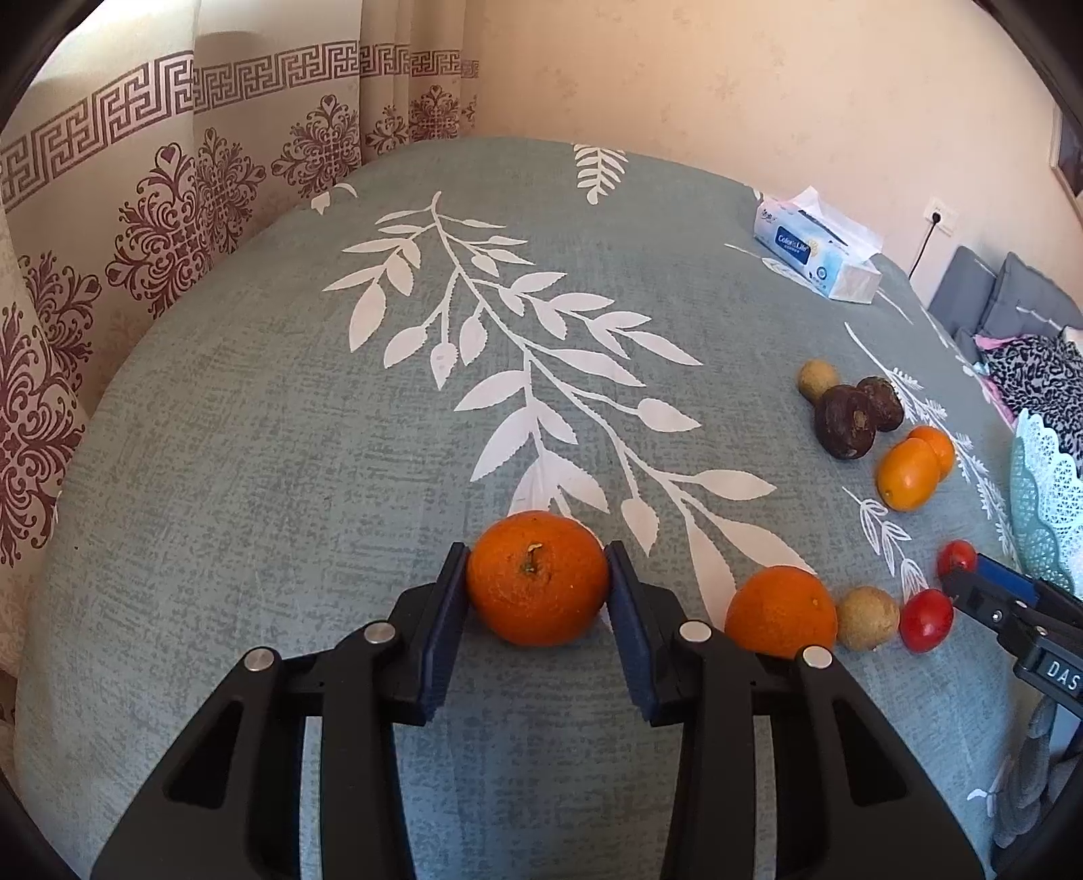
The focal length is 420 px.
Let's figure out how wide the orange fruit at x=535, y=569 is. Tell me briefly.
Edge to edge, the orange fruit at x=535, y=569 spans 3.6 centimeters.

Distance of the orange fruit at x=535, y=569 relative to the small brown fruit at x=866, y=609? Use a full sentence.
Taking depth into account, the small brown fruit at x=866, y=609 and the orange fruit at x=535, y=569 are 12.5 centimeters apart.

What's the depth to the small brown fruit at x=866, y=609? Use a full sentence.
The camera is separated from the small brown fruit at x=866, y=609 by 10.8 centimeters.

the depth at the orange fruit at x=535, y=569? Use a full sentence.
The z-distance from the camera to the orange fruit at x=535, y=569 is 9.8 centimeters.

